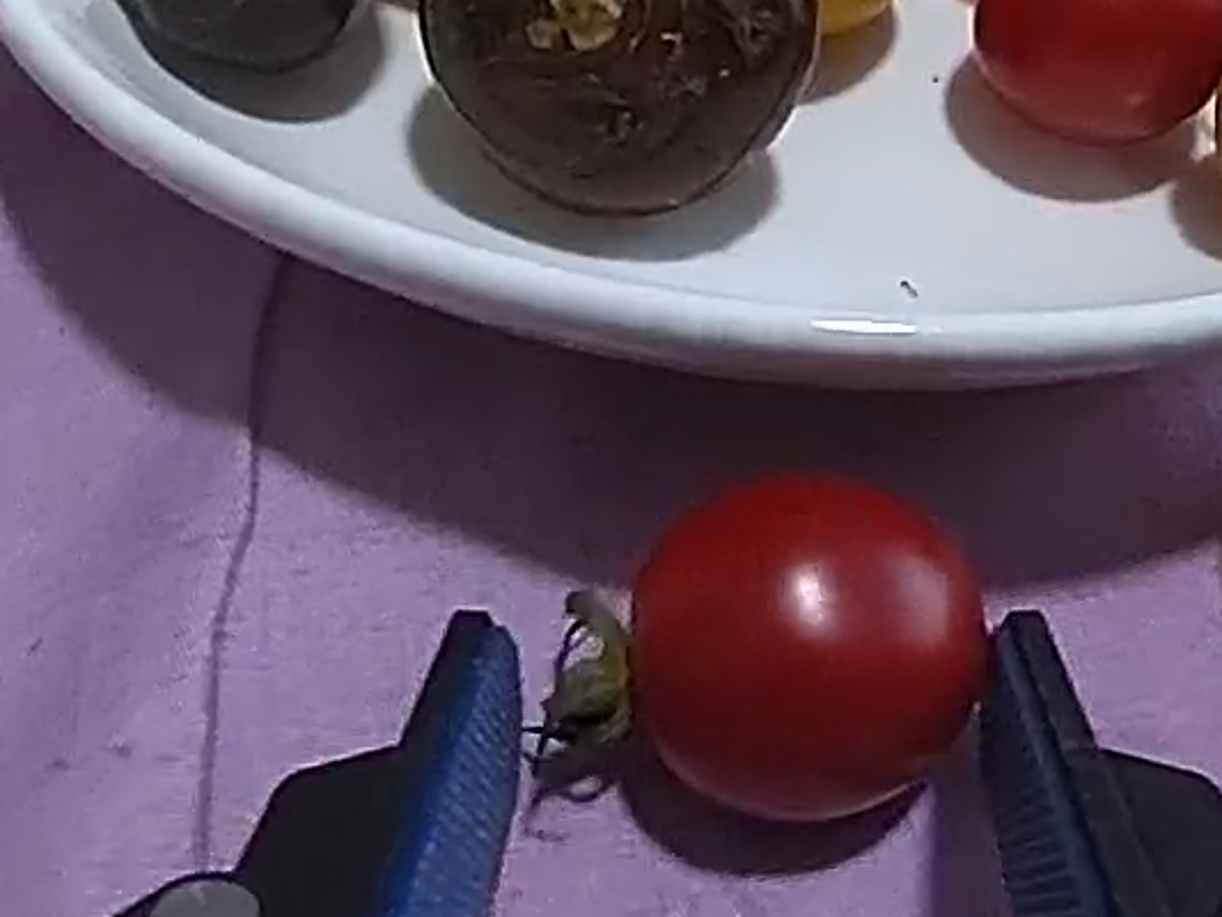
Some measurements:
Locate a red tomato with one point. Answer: [805, 647]
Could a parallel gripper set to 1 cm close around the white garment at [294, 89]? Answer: Not found
